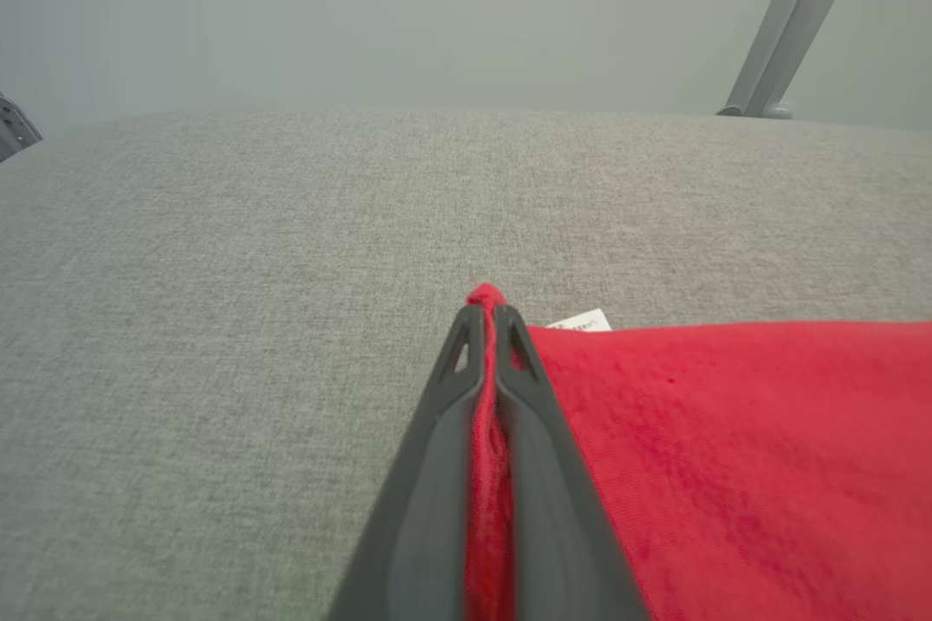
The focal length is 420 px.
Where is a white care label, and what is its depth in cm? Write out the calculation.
Location: (588, 322)
Edges: (548, 325), (606, 319)
Size in pixels = sqrt((606 - 548)^2 + (325 - 319)^2) = 58 px
Real size ≈ 2.0 cm
Distance from the camera = focal length * real size / size in pixels = 420 * 2.0 / 58 = 14.5 cm
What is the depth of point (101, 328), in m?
0.14
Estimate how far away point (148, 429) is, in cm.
11.6
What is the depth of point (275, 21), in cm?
46.6
